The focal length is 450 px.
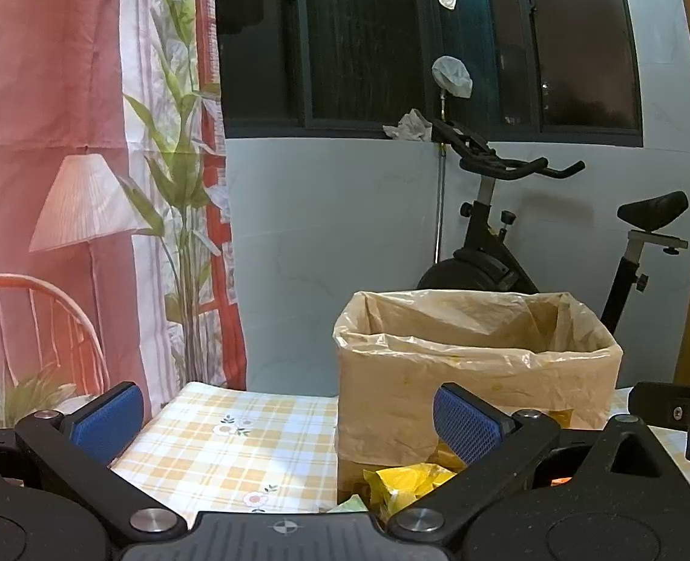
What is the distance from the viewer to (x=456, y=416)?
123 millimetres

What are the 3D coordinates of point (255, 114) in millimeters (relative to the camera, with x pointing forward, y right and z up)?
(1487, -301, 581)

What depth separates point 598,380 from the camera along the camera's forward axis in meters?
0.388

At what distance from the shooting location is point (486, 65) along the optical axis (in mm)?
1824

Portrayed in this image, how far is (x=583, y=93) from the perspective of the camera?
146.4cm

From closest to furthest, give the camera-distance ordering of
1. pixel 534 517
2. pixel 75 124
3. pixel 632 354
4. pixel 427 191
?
pixel 534 517 < pixel 75 124 < pixel 632 354 < pixel 427 191

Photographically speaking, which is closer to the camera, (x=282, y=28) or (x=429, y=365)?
(x=429, y=365)

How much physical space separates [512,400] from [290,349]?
118.1 centimetres

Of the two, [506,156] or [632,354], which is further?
[506,156]

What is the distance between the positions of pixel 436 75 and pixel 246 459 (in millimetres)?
1786

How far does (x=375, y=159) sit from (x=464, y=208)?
0.383 m

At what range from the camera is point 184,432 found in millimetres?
634

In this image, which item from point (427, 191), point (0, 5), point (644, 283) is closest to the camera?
point (0, 5)

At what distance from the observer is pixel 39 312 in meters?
0.447

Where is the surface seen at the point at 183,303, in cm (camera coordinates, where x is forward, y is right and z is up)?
(82.1, -30.6, -4.3)

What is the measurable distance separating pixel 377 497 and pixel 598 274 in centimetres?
139.1

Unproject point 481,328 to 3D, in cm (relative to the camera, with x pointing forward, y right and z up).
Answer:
(58.7, 18.4, -6.4)

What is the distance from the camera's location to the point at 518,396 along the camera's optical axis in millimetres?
404

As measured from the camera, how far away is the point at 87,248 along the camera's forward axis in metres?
0.535

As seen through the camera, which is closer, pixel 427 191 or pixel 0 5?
pixel 0 5

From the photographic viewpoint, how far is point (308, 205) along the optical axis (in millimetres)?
1498

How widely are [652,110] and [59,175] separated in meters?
1.641

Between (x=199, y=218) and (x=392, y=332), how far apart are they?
1.560 ft
